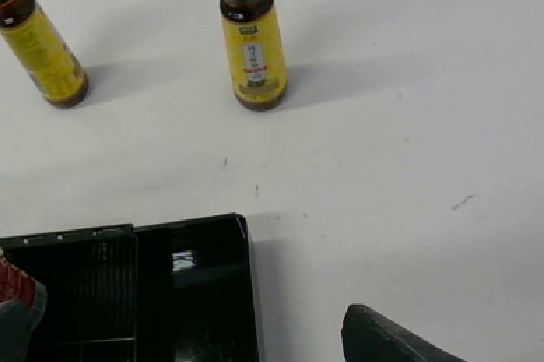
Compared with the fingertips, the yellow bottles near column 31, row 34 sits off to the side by 12.7 cm left.
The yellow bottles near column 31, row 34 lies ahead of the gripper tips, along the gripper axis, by 30.6 cm.
